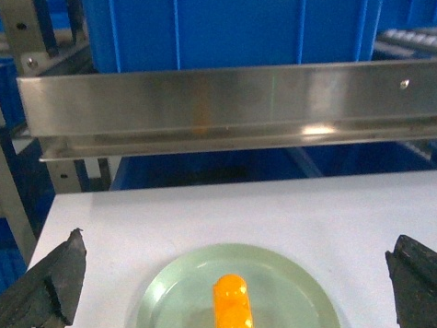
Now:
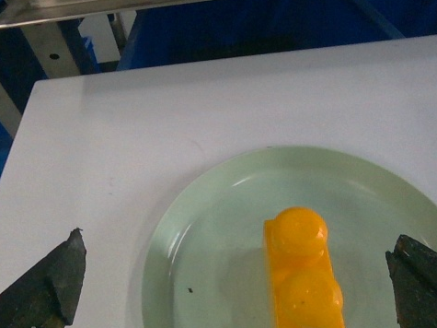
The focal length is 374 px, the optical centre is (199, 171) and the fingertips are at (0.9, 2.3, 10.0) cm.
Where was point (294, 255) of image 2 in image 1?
[228, 299]
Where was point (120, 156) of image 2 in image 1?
[117, 248]
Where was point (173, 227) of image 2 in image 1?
[155, 292]
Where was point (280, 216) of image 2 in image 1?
[220, 279]
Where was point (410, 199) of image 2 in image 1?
[303, 278]
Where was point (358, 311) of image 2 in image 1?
out of view
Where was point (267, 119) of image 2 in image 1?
[218, 227]
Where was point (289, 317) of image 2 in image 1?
out of view
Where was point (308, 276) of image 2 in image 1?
[235, 310]
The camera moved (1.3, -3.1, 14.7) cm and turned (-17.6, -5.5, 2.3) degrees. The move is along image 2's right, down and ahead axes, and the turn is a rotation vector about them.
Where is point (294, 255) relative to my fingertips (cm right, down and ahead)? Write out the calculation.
In image 1: (228, 299)
Lens distortion: small
With the camera's turn undone = (228, 299) rotated by (17.6, 5.5, -2.3) degrees = (265, 178)
Shift in y = 178 - 255 = -77 px
Pixels from centre = 178 - 171 = 7 px
Depth = (focal length * move down - pixels from centre * move ahead) / shift = (374 * (-3.1) - 7 * 14.7) / (-77) = (-1159.4 - 102.9) / (-77) = -1262.3 / (-77) = 16.4 cm
Right of the camera = (x - centre x) * depth / focal length = (294 - 199) * 16.4 / 374 = 4.2 cm
Down from the camera = (y - centre y) * depth / focal length = (255 - 171) * 16.4 / 374 = 3.7 cm
From the fingertips = (right, down, depth) - fingertips = (4.2, 3.7, 16.4) - (0.9, 2.3, 10.0) = (3.3, 1.4, 6.4) cm
If I closed now, would that point be between the fingertips? no
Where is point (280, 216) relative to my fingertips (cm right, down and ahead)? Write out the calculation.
In image 1: (220, 279)
Lens distortion: small
With the camera's turn undone = (220, 279) rotated by (17.6, 5.5, -2.3) degrees = (257, 160)
Shift in y = 160 - 216 = -56 px
Pixels from centre = 160 - 171 = -11 px
Depth = (focal length * move down - pixels from centre * move ahead) / shift = (374 * (-3.1) - (-11) * 14.7) / (-56) = (-1159.4 - (-161.7)) / (-56) = -997.7 / (-56) = 17.8 cm
Right of the camera = (x - centre x) * depth / focal length = (280 - 199) * 17.8 / 374 = 3.9 cm
Down from the camera = (y - centre y) * depth / focal length = (216 - 171) * 17.8 / 374 = 2.1 cm
From the fingertips = (right, down, depth) - fingertips = (3.9, 2.1, 17.8) - (0.9, 2.3, 10.0) = (3.0, -0.2, 7.8) cm
If I closed now, would that point be between the fingertips? no
